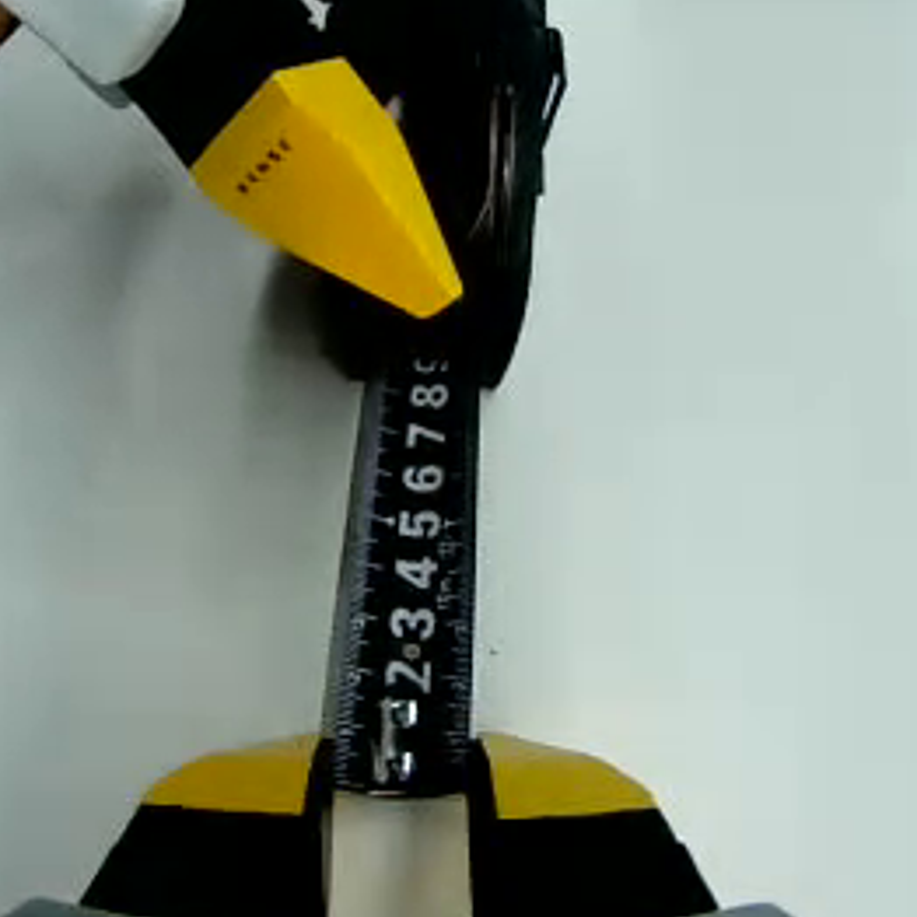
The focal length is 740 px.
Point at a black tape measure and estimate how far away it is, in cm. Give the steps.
Location: (407, 544)
Endpoints: (343, 577), (472, 580)
Apparent span = √((472 - 343)² + (580 - 577)²) = 129 px
True span ≈ 2.2 cm
Distance = focal length × true span / apparent span = 740 × 2.2 / 129 = 12.6 cm
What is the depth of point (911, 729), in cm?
11.2
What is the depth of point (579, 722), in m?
0.124
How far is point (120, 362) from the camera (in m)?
0.180
